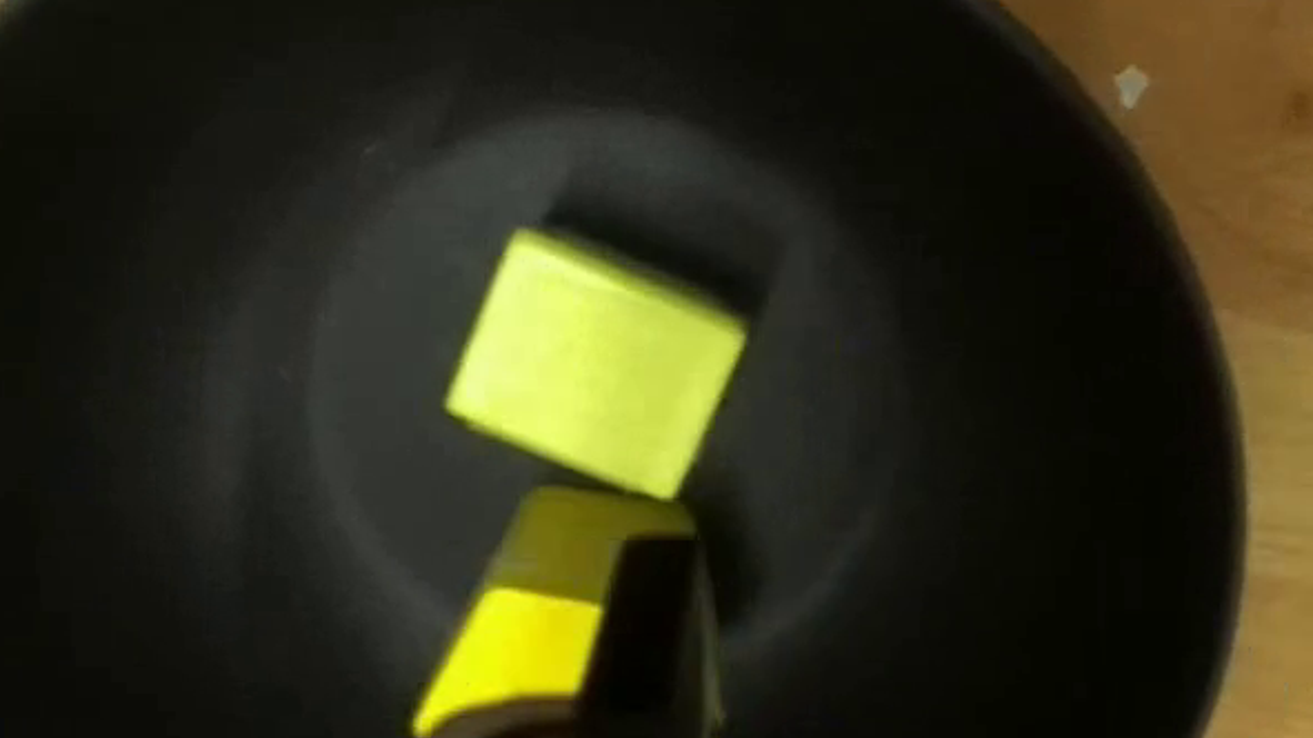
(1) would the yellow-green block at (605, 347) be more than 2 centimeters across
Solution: yes
